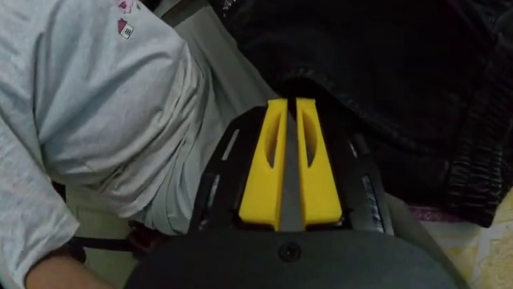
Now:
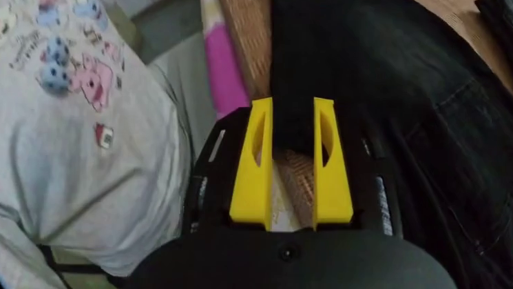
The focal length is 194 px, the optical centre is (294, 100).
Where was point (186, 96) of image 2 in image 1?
[201, 40]
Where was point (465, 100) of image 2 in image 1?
out of view
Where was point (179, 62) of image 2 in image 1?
[190, 25]
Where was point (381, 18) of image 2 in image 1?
out of view
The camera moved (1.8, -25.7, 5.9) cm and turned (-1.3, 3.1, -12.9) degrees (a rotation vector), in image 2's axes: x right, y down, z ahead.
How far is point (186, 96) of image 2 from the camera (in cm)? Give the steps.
Match in image 1: (201, 40)
Lens distortion: too large to triangulate
Depth: about 48.0 cm
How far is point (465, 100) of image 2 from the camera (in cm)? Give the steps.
Match in image 1: out of view, so can't triangulate
Depth: about 22.4 cm
